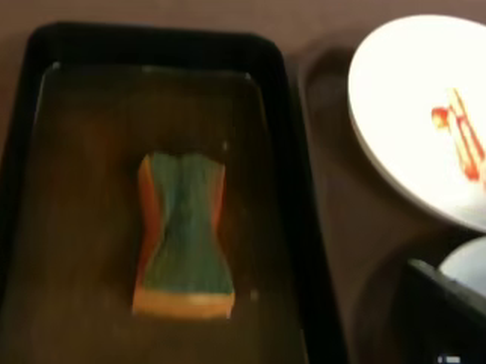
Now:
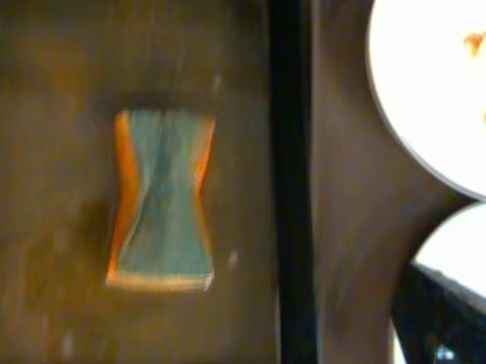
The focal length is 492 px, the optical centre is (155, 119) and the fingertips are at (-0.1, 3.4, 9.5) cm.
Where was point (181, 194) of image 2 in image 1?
[200, 220]
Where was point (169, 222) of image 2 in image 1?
[190, 243]
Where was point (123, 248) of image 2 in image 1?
[147, 267]
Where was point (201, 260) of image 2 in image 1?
[221, 276]
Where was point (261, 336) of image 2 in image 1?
out of view
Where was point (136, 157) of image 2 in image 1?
[158, 189]
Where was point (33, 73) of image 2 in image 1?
[70, 138]
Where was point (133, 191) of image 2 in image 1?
[156, 220]
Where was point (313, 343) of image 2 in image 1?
out of view
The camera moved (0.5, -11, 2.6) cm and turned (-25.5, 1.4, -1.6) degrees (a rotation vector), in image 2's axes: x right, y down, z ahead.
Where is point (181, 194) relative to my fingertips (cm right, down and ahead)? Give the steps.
Same point in image 1: (200, 220)
Lens distortion: small
Without the rotation = (200, 220) rotated by (25.5, -1.4, 1.6) degrees = (188, -2)
Parallax in y = -2 - 194 = -196 px
Pixels from centre = -2 - 119 = -121 px
Depth = (focal length * move down - pixels from centre * move ahead) / parallax = (492 * (-11) - (-121) * 2.6) / (-196) = (-5412 - (-314.6)) / (-196) = -5097.4 / (-196) = 26.0 cm
Right of the camera = (x - centre x) * depth / focal length = (181 - 155) * 26.0 / 492 = 1.4 cm
Down from the camera = (y - centre y) * depth / focal length = (194 - 119) * 26.0 / 492 = 4.0 cm
From the fingertips = (right, down, depth) - fingertips = (1.4, 4.0, 26.0) - (-0.1, 3.4, 9.5) = (1.5, 0.6, 16.5) cm
Between the fingers? no
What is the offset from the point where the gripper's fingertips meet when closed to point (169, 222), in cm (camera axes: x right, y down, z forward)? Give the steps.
Same point in image 1: (190, 243)
Lens distortion: small
Without the rotation = (190, 243) rotated by (25.5, -1.4, 1.6) degrees = (177, 21)
Parallax in y = 21 - 222 = -201 px
Pixels from centre = 21 - 119 = -98 px
Depth = (focal length * move down - pixels from centre * move ahead) / parallax = (492 * (-11) - (-98) * 2.6) / (-201) = (-5412 - (-254.8)) / (-201) = -5157.2 / (-201) = 25.7 cm
Right of the camera = (x - centre x) * depth / focal length = (169 - 155) * 25.7 / 492 = 0.7 cm
Down from the camera = (y - centre y) * depth / focal length = (222 - 119) * 25.7 / 492 = 5.4 cm
From the fingertips = (right, down, depth) - fingertips = (0.7, 5.4, 25.7) - (-0.1, 3.4, 9.5) = (0.8, 2.0, 16.2) cm
Between the fingers? no
